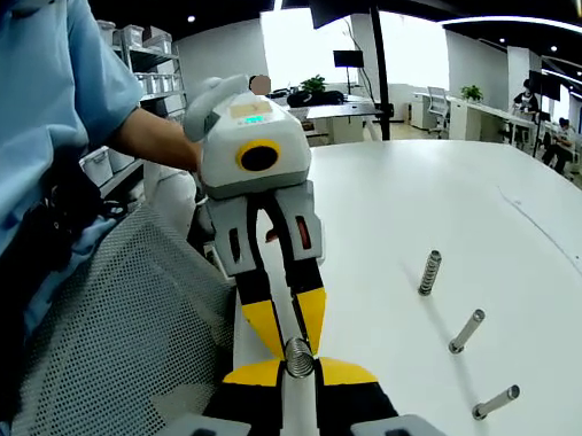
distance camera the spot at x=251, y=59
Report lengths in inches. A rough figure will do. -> The camera is 145 inches from the spot at x=251, y=59.
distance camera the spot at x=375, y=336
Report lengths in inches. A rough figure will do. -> The camera is 8 inches from the spot at x=375, y=336.
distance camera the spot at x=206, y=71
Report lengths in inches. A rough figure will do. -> The camera is 147 inches from the spot at x=206, y=71.
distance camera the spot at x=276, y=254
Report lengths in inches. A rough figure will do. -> The camera is 13 inches from the spot at x=276, y=254.
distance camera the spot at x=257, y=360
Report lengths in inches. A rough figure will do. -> The camera is 8 inches from the spot at x=257, y=360.
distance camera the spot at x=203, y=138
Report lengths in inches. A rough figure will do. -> The camera is 6 inches from the spot at x=203, y=138.
